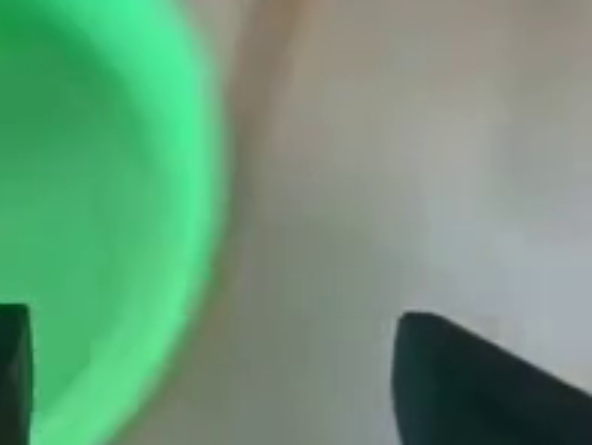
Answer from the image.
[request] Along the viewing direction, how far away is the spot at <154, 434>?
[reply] 17.4 cm
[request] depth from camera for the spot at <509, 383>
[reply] 9.1 cm
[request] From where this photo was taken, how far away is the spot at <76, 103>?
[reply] 18.7 cm
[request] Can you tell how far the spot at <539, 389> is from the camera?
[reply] 9.0 cm
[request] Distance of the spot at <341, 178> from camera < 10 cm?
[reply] no
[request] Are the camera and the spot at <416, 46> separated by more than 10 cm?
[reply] yes
